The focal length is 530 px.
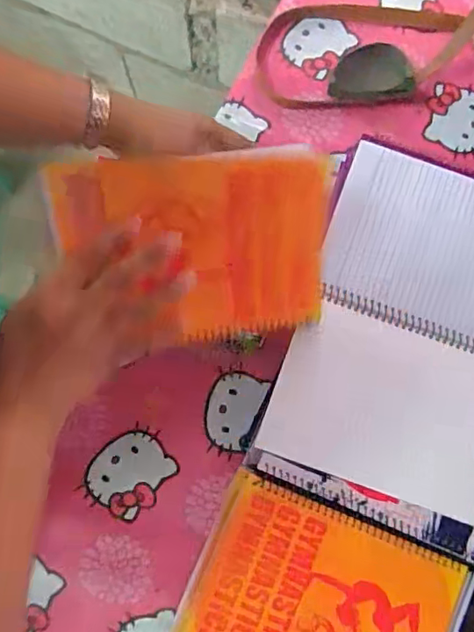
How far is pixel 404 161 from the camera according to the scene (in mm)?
486

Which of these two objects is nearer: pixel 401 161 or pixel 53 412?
pixel 53 412

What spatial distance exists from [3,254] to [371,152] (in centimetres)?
109.9

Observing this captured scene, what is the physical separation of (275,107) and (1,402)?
418 millimetres

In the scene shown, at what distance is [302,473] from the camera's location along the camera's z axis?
442mm

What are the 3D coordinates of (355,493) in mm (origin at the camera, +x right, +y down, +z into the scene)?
(99, 148, 438)

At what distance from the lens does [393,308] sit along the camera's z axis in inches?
18.36

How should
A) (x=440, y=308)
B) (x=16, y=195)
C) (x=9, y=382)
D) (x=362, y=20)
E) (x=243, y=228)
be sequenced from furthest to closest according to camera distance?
(x=16, y=195) → (x=362, y=20) → (x=440, y=308) → (x=243, y=228) → (x=9, y=382)

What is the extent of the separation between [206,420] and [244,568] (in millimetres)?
151

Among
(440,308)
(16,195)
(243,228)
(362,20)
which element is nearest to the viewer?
(243,228)

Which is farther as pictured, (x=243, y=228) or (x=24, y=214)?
(x=24, y=214)

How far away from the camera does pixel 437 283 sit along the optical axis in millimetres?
475

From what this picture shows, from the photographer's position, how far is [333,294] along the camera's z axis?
0.469 meters

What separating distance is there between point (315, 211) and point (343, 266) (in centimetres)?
7.7

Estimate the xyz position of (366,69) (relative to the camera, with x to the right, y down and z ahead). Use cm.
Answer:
(14.3, -27.1, 58.6)

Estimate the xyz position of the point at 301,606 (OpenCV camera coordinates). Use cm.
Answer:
(5.3, 23.7, 42.9)

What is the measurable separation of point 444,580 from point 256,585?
155 millimetres

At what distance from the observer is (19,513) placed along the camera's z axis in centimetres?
35.2

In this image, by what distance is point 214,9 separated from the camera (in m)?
0.857

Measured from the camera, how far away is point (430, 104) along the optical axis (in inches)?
23.27

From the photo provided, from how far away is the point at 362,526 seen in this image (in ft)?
1.435

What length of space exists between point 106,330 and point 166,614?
1.012ft

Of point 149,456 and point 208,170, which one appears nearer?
point 208,170
